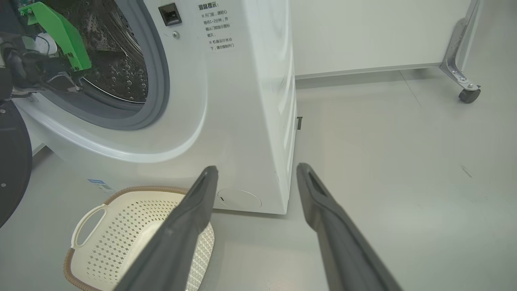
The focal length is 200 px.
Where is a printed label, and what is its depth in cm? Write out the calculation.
Position in the image: (218, 39)
Edges: (202, 27), (233, 23)
Apparent size = sqrt((233 - 202)**2 + (27 - 23)**2) = 31 px
Real size ~ 3.5 cm
Depth = focal length * real size / apparent size = 200 * 3.5 / 31 = 22.6 cm
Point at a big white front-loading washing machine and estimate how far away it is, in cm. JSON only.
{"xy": [178, 110], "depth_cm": 33.9}
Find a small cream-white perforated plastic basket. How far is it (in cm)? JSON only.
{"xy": [137, 208], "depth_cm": 54.2}
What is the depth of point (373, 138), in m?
0.668
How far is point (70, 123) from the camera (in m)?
0.424
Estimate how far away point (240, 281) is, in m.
0.435
